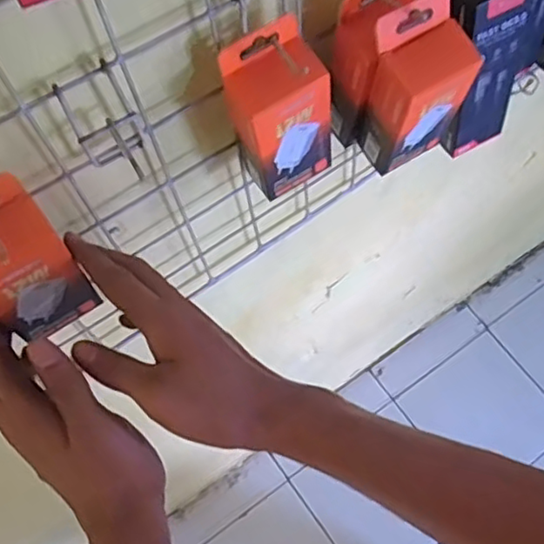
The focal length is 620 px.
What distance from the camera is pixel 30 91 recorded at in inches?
13.68

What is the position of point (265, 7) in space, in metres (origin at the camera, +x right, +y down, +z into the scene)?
(-0.003, -0.161, 0.394)

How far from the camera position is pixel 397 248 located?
0.91 meters

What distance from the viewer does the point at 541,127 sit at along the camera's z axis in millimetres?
887

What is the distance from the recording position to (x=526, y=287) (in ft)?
4.90

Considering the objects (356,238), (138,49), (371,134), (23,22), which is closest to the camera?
(23,22)

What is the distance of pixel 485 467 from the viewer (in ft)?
1.08

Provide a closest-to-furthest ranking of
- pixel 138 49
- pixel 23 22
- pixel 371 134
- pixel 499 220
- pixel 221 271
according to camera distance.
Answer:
1. pixel 23 22
2. pixel 138 49
3. pixel 371 134
4. pixel 221 271
5. pixel 499 220

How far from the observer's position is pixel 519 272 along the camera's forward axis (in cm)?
151.2

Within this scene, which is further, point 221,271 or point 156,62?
point 221,271

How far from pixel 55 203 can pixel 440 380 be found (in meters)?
1.18

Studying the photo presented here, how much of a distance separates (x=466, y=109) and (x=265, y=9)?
7.39 inches

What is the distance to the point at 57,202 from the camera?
413 mm

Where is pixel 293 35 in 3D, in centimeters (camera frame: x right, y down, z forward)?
(1.4, -14.2, 38.6)

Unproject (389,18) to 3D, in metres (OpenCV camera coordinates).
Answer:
(0.072, -0.153, 0.383)

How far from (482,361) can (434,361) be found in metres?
0.12

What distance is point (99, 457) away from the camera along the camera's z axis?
325 mm

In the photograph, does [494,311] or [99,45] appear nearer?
[99,45]

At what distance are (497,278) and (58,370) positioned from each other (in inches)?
53.63

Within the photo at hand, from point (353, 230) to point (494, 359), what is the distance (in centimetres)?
82.6

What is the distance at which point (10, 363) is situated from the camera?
0.35 metres

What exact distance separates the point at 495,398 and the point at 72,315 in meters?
1.21
